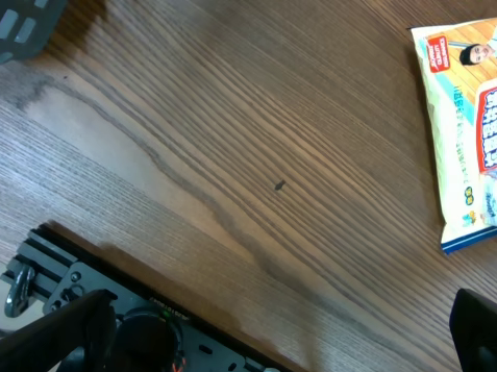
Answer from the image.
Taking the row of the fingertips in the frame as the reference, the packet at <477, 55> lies above it.
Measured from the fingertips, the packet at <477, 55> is 29.4 centimeters away.
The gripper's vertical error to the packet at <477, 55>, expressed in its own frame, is 4.8 centimeters up.
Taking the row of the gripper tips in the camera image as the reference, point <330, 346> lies below it.
